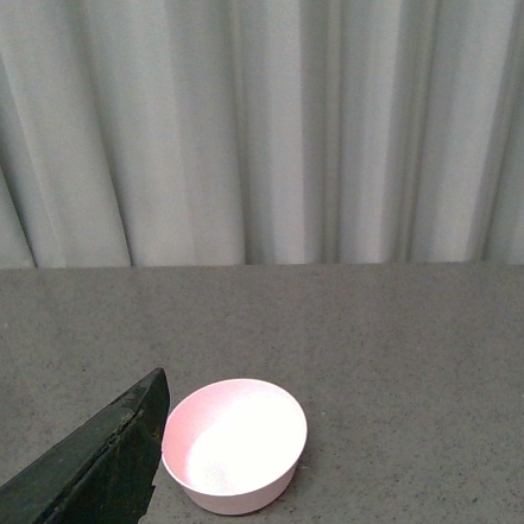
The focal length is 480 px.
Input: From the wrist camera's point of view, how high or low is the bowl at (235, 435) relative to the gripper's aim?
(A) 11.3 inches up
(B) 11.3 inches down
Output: B
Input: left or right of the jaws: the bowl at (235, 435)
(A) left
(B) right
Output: A
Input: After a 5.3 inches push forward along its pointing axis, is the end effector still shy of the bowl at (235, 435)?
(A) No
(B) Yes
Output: B
